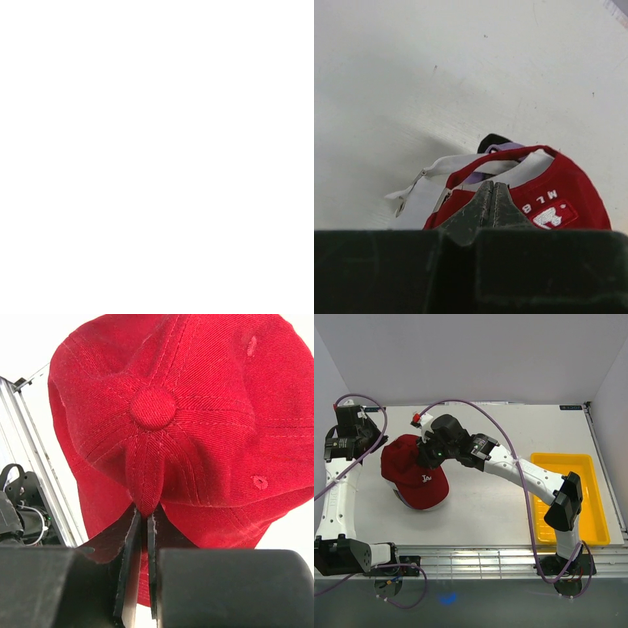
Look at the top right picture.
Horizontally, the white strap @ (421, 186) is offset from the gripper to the left.
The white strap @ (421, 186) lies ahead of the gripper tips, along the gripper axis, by 0.044 m.
